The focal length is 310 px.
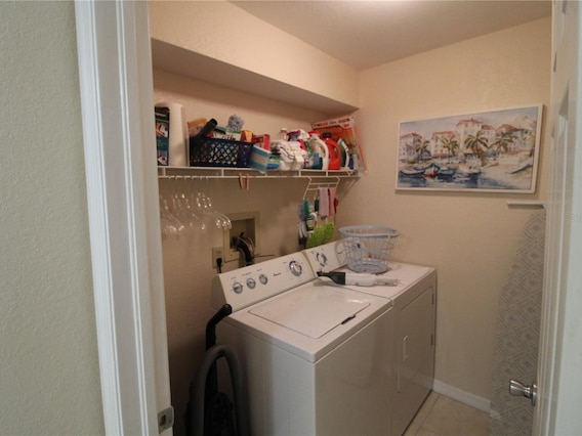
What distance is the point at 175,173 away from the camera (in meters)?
1.34

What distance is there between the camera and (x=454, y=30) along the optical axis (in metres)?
1.80

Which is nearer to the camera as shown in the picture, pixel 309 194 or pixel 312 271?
pixel 312 271

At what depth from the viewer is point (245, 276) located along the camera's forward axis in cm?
155

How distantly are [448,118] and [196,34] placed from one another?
1.60m

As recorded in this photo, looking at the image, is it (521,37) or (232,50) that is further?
(521,37)

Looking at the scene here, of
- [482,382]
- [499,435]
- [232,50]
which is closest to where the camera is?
[232,50]

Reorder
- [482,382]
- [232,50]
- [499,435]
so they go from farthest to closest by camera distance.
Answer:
[482,382]
[499,435]
[232,50]

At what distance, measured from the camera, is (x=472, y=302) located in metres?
2.08

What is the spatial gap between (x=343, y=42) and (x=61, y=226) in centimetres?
186

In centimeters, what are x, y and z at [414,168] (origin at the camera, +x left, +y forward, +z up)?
(-86, 218, 35)

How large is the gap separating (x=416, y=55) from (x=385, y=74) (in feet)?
0.73

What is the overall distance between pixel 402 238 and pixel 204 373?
1688 millimetres

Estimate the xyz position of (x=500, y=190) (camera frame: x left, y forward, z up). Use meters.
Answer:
(-1.26, 1.90, 0.16)

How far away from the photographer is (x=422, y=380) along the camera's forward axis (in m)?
2.07

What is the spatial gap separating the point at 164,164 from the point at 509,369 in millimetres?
2156

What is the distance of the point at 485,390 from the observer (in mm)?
2073

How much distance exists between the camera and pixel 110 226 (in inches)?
23.0

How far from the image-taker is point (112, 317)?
60 cm

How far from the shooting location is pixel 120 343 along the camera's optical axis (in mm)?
614

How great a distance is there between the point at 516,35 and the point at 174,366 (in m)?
2.62

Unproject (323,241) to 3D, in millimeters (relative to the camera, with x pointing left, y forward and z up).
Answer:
(-221, 2144, -161)
